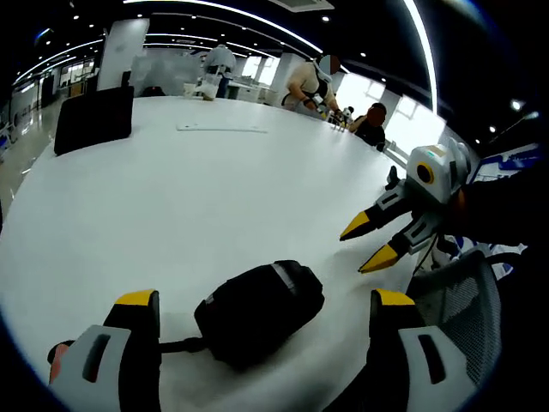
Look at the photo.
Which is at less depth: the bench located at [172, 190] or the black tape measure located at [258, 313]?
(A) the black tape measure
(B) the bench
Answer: A
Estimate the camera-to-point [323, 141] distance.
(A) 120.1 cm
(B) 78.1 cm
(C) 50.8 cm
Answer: B
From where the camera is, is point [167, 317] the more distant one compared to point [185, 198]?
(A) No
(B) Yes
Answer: A
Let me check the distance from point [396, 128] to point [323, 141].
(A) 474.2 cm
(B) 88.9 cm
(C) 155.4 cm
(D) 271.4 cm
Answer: A
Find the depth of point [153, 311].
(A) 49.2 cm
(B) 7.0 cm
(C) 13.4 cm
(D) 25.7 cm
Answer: B
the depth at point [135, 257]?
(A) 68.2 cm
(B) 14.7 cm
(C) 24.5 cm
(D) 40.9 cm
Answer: B
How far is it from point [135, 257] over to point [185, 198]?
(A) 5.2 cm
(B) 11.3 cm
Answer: B
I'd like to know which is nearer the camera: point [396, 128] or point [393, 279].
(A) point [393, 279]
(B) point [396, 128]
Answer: A
